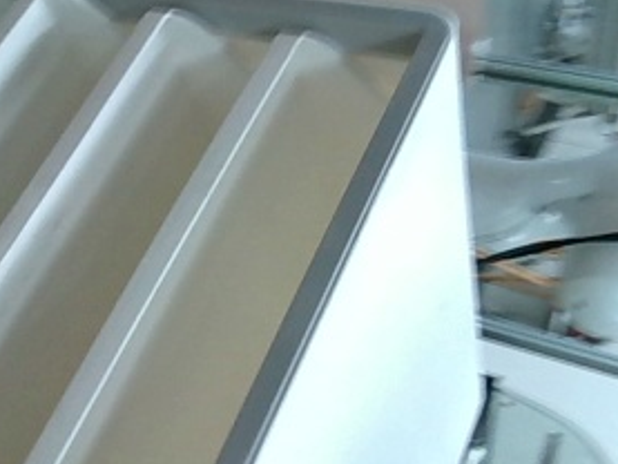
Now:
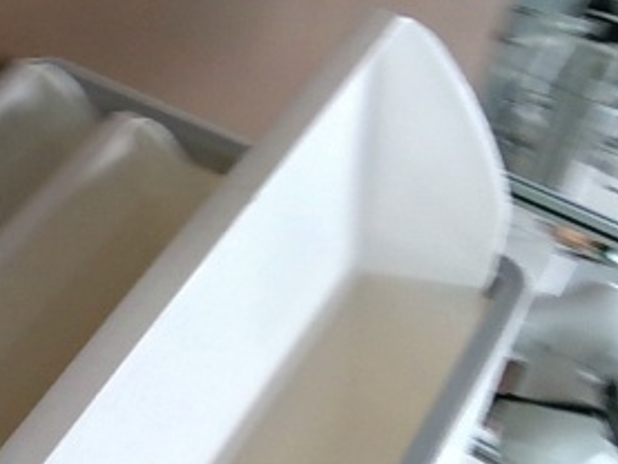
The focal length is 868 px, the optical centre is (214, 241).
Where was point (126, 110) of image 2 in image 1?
out of view
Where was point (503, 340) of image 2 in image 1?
[430, 88]
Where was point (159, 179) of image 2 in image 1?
[88, 43]
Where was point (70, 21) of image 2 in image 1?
out of view
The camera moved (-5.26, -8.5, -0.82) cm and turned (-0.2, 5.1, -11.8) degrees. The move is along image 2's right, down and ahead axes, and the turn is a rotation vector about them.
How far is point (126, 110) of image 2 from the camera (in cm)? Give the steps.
In image 1: out of view, so can't triangulate
Depth ≈ 43.5 cm
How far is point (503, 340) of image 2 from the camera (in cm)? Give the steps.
In image 1: (430, 88)
Lens distortion: small
Without the rotation = (430, 88) rotated by (0.2, -5.1, 11.8) degrees = (376, 127)
Disparity in y = 127 - 340 = -213 px
Pixels from centre = 127 - 241 = -114 px
Depth = (focal length * move down - pixels from centre * move ahead) / disparity = (868 * (-8.5) - (-114) * (-0.82)) / (-213) = (-7378 - 93.48) / (-213) = -7471.48 / (-213) = 35.1 cm
